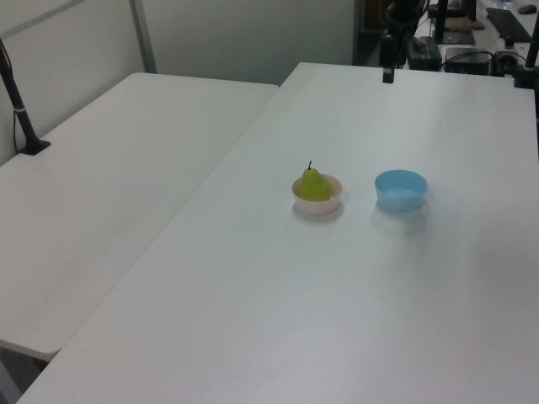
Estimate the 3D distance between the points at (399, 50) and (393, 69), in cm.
3.8
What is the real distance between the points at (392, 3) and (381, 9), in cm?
2.9
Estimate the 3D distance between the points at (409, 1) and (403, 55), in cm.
15.6
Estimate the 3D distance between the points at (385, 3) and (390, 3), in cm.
1.2
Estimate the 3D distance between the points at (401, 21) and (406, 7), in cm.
2.7
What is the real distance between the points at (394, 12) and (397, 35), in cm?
4.5
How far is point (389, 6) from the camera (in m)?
0.954
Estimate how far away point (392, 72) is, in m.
1.015
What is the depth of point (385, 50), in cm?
97.3
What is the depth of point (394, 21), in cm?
96.5
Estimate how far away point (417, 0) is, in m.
0.946
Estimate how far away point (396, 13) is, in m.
0.956
